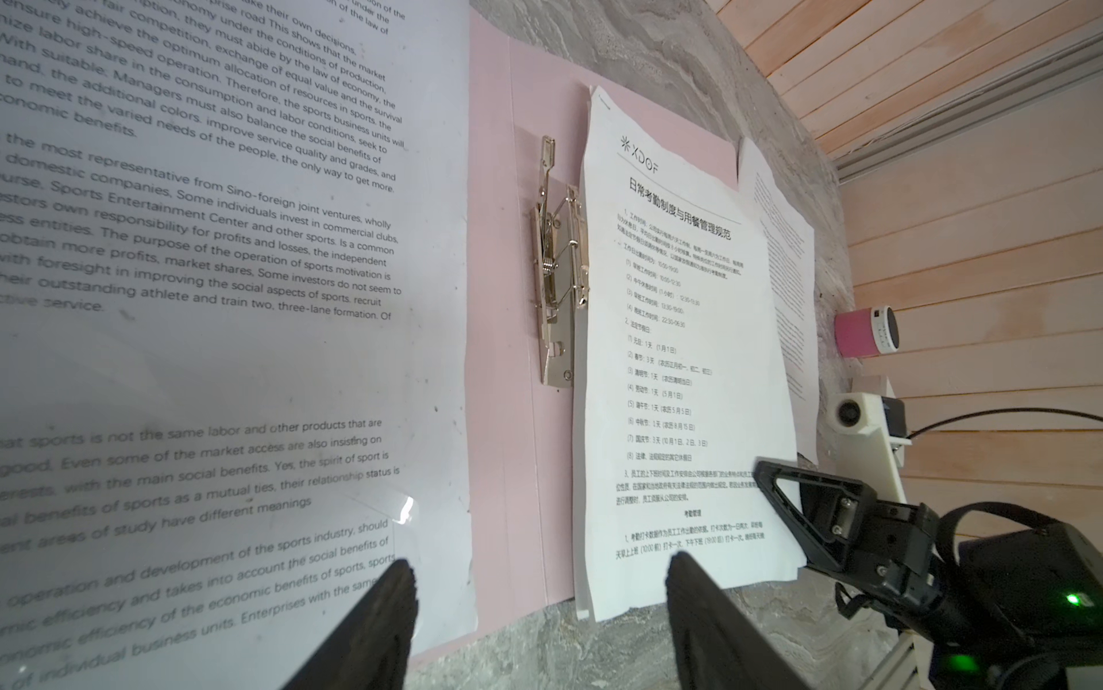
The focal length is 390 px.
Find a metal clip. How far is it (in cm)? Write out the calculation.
Pixel: (553, 242)
Opposite edges: (534, 263), (588, 260)
Size in pixels = √((588 - 534)² + (263 - 260)²) = 54 px
Actual size ≈ 3.0 cm
Depth = focal length × actual size / size in pixels = 390 × 3.0 / 54 = 21.7 cm
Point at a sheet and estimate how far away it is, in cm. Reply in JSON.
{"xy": [235, 164], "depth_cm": 14.3}
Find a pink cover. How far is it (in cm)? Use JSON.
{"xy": [530, 92], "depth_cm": 24.1}
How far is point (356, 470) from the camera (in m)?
0.154
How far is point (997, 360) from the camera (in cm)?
55.5
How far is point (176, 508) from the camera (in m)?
0.121
